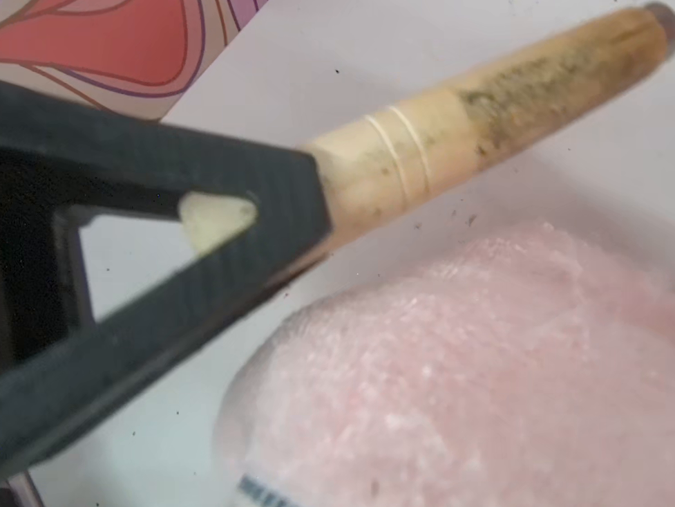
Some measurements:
Question: How about the wooden handle, does it exceed 4 cm across?
Answer: No.

Question: Could you estimate how far the wooden handle is from the camera in centimeters?
Answer: Its depth is about 9.8 cm.

